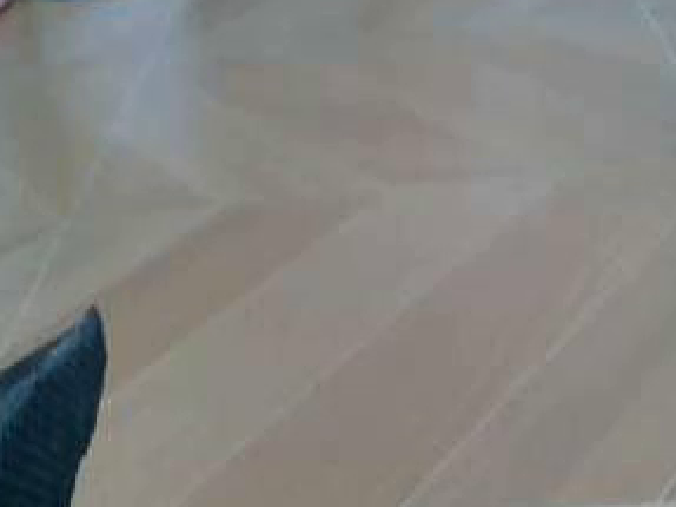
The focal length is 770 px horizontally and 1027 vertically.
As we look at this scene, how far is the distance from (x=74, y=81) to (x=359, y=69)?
484 mm

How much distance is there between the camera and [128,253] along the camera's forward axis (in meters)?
0.899

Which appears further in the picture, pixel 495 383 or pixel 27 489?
pixel 495 383

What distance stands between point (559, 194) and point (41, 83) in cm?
87.6

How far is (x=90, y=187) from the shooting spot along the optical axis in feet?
3.351

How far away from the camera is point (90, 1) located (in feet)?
5.161

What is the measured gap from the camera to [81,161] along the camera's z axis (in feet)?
3.557

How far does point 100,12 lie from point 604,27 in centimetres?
94.0

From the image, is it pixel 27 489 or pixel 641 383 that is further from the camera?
pixel 641 383

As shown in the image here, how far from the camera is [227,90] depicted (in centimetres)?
118.7

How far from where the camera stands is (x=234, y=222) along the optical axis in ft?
3.020

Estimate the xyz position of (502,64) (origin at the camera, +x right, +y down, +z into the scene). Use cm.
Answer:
(24.5, -20.6, 113.3)

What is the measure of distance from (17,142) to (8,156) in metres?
0.036

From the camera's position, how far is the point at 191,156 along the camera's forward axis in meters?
1.051

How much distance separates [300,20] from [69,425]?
1.286 metres

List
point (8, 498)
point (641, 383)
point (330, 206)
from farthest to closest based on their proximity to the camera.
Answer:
1. point (330, 206)
2. point (641, 383)
3. point (8, 498)

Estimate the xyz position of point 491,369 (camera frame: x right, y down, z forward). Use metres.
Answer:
(0.142, 0.080, 0.690)

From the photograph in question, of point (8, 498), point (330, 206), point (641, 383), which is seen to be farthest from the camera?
point (330, 206)

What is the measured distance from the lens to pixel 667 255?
77.7 cm

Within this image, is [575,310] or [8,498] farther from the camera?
[575,310]

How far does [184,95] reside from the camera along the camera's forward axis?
3.923 feet

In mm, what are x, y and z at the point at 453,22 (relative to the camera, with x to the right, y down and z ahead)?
(192, -282, 1269)

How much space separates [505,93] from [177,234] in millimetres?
475
